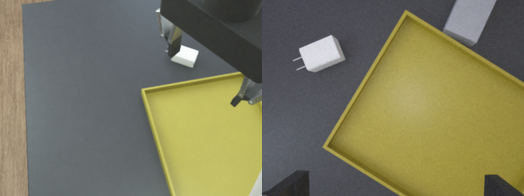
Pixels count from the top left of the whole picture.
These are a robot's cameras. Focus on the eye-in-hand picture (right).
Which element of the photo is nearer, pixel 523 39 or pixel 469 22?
pixel 469 22

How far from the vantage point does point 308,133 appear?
0.251m

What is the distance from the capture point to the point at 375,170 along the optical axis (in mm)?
247

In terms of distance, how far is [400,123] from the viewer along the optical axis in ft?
0.795

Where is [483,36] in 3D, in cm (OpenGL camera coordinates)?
(12.2, 8.2, -23.6)

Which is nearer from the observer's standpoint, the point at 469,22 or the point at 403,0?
the point at 469,22

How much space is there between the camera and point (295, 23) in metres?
0.246

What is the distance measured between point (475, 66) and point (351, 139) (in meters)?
0.197

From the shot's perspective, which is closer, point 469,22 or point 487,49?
point 469,22

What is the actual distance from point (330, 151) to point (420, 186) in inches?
5.22

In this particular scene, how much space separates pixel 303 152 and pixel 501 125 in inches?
11.02

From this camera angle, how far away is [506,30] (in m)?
0.235

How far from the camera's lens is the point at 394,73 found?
240 millimetres

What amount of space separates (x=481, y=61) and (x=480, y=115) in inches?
2.84

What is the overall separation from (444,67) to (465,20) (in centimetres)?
6.1

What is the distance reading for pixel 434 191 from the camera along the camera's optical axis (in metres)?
0.244

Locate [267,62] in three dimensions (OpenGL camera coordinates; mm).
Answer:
(-177, 50, -250)

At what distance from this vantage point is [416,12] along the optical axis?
0.238 m

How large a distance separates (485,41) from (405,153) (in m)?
0.188

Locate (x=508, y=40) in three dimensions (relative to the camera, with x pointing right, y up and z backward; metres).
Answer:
(0.155, 0.078, -0.235)

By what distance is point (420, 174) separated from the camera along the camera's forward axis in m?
0.244
